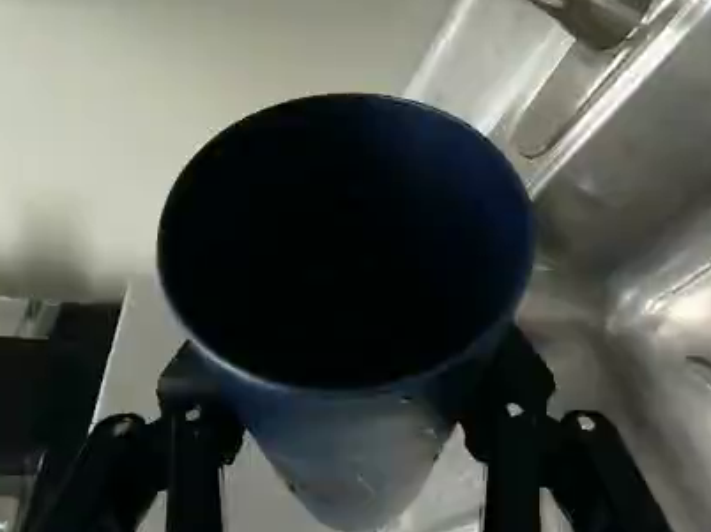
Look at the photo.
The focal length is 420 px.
Of pixel (x=138, y=342) and pixel (x=443, y=384), the camera is farther from pixel (x=138, y=342).
Ranking pixel (x=165, y=479) and pixel (x=699, y=486) by depth, the farther comes out as pixel (x=699, y=486).
Pixel (x=91, y=334) is at a depth of 50.1 cm.
Straight-line distance, pixel (x=443, y=384) to pixel (x=471, y=4): 40.2 cm.
The straight-line distance between pixel (x=91, y=334) and pixel (x=699, y=486) is 63.7 cm.
